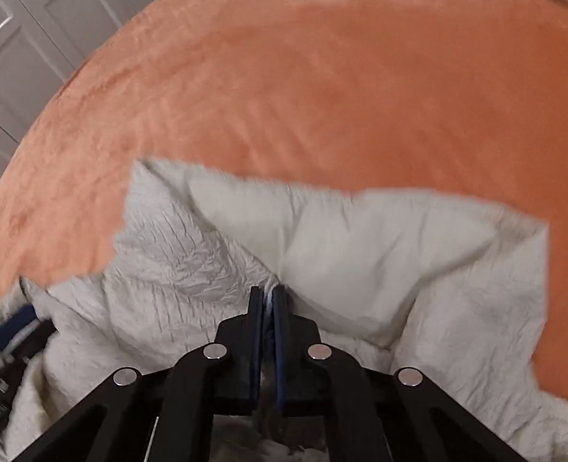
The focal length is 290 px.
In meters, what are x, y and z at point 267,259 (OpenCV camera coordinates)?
(-0.007, 0.012, 0.126)

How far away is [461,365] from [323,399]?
55 millimetres

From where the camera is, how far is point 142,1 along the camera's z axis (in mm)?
1029

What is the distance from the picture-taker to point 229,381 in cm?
6.9

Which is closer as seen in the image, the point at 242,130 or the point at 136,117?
the point at 242,130

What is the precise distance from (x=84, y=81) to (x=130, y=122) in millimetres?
275

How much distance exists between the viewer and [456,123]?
17.0 cm

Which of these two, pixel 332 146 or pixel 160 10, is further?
pixel 160 10

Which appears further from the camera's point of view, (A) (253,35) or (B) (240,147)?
(A) (253,35)

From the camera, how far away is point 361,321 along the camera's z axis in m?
0.110

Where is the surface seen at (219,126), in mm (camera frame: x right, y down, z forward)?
(-51, -84, 222)

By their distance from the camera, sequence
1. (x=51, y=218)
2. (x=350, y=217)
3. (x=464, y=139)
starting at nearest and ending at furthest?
1. (x=350, y=217)
2. (x=464, y=139)
3. (x=51, y=218)

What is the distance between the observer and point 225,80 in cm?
25.2

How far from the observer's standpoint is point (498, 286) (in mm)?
85

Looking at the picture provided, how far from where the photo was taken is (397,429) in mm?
56

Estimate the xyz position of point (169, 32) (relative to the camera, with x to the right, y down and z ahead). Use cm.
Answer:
(-18.6, -32.7, 37.5)

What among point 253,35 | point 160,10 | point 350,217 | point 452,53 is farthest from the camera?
point 160,10

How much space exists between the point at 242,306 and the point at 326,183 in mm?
92

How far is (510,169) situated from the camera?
0.476 feet

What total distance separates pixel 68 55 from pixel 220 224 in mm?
1314

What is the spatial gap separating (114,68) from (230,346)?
0.486m

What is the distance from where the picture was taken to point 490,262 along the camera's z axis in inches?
3.58

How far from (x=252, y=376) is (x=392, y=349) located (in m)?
0.066
